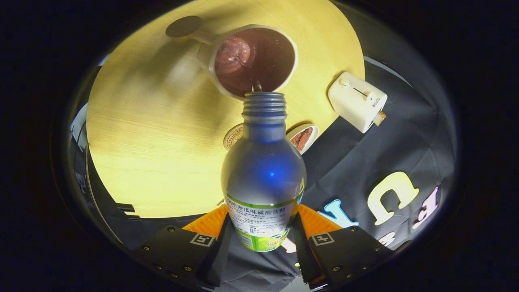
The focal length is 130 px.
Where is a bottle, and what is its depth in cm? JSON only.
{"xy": [264, 170], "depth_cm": 7.5}
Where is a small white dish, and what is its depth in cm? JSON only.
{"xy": [305, 126], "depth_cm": 40.5}
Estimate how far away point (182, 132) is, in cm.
21.7
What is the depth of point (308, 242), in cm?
6.6
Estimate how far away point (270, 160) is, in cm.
7.7
